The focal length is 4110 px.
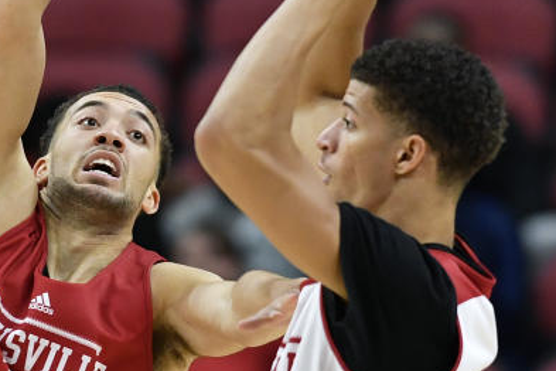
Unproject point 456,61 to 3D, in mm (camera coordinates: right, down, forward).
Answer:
(366, -254, 8452)

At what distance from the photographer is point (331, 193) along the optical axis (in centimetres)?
854

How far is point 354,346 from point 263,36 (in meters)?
0.67

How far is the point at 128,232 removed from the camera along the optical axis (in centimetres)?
990

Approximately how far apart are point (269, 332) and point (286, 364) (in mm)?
91

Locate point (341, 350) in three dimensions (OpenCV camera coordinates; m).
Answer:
(0.12, 0.32, 7.95)

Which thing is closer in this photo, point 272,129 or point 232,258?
point 272,129

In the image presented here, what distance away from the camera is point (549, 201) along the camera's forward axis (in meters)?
18.1

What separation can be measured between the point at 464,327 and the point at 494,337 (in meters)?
0.32

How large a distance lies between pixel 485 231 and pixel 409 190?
7.65 m

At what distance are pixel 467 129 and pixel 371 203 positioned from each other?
0.84ft

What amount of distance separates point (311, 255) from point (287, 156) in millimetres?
195

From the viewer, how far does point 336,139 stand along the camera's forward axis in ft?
28.1

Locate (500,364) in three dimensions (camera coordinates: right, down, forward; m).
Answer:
(0.89, 0.72, 16.51)

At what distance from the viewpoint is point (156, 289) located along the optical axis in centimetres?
952

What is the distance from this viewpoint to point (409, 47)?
27.8 feet

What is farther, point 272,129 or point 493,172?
point 493,172

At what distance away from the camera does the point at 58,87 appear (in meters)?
18.1

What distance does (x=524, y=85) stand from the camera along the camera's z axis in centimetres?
1805

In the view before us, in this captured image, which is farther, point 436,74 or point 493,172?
point 493,172

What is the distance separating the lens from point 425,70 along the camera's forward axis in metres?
8.39
